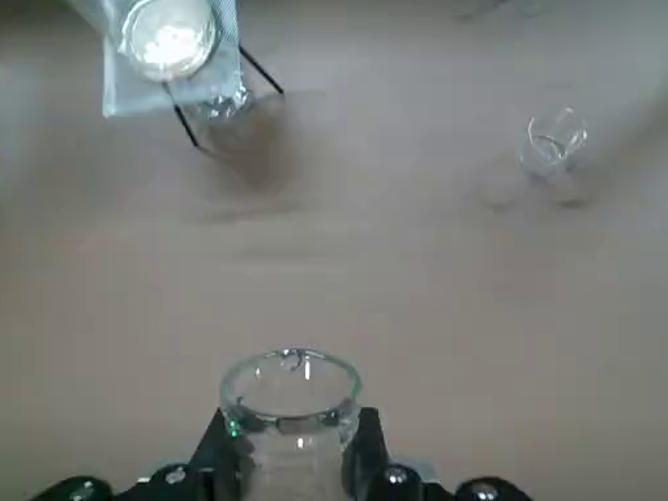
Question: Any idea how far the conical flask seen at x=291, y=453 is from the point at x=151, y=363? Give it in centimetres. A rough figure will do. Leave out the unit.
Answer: 45

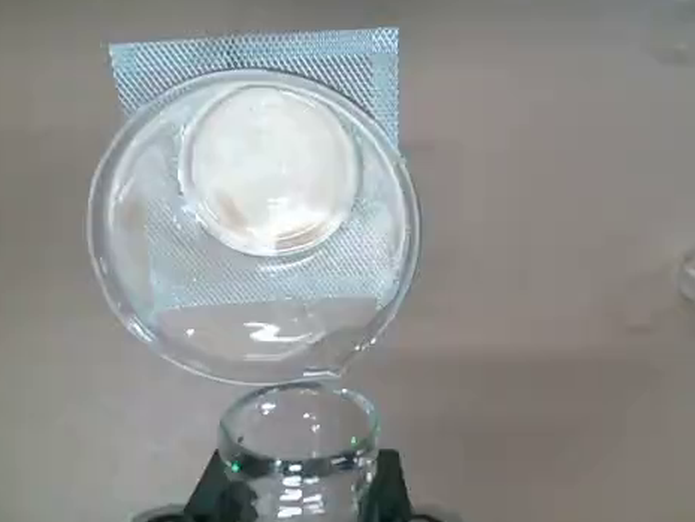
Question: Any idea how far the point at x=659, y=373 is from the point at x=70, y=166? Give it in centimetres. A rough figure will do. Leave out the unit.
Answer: 49

